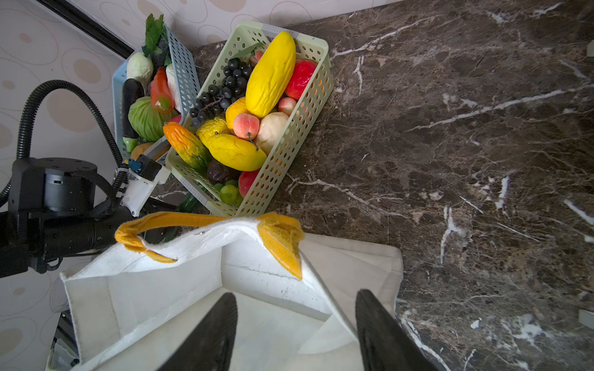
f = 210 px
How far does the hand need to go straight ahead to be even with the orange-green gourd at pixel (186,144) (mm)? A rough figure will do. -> The orange-green gourd at pixel (186,144) is 300 millimetres ahead.
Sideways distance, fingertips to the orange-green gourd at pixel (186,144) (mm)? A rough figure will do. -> Close to 192 millimetres to the left.
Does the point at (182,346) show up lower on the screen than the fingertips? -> Yes.
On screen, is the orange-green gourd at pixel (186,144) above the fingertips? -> Yes.
